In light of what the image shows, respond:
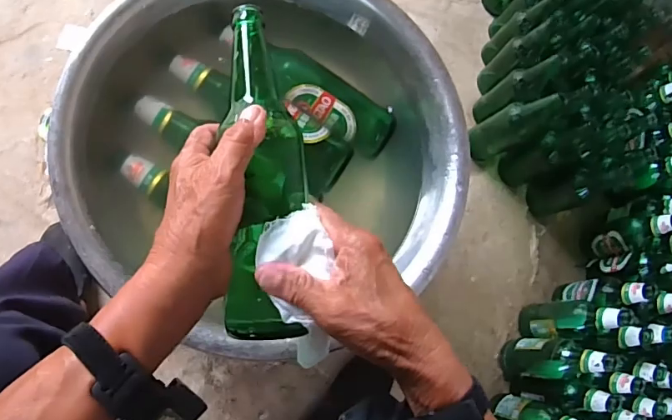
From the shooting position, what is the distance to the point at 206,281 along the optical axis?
32.3 cm

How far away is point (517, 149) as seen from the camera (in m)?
0.915

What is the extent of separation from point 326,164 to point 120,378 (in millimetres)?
368

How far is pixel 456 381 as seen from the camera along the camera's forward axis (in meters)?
0.320

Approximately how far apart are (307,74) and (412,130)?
14.9 centimetres

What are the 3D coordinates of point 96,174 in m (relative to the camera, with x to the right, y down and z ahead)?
(-0.256, -0.039, 0.509)

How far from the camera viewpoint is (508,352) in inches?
35.61

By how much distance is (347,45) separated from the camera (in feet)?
2.055

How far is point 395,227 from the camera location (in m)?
0.647

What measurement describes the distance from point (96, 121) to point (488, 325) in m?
0.778

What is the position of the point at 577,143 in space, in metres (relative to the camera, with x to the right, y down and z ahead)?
(0.419, -0.106, 0.798)

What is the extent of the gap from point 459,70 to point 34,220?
85.3 cm

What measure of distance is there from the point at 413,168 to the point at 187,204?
38.7 cm

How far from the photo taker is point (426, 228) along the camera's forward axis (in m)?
0.578

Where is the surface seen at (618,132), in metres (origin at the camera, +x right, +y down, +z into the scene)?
(0.525, -0.131, 0.824)

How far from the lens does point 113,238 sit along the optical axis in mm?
494

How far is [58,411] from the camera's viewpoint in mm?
252
